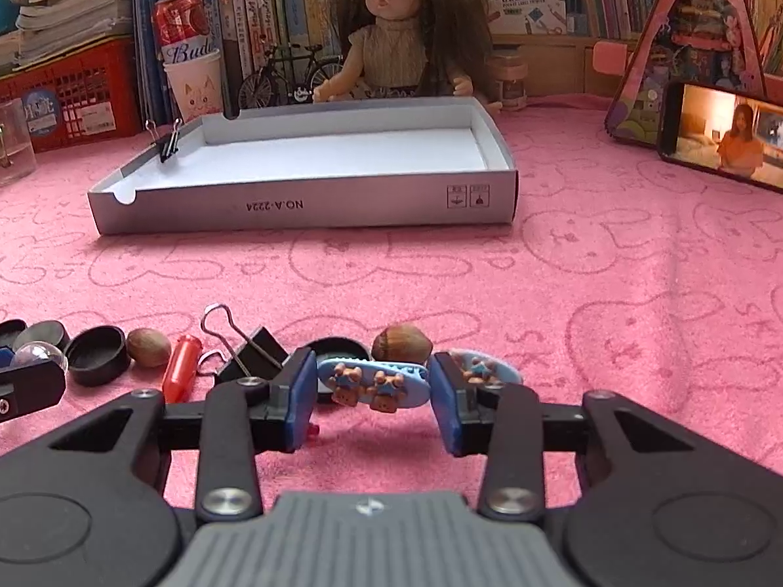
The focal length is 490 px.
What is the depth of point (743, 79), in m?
0.347
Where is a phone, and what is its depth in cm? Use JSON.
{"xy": [738, 144], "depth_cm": 34.7}
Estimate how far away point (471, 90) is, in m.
0.497
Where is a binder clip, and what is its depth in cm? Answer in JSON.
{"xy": [172, 144], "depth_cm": 44.5}
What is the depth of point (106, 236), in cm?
33.2
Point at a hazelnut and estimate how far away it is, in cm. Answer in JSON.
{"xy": [402, 342], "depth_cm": 18.7}
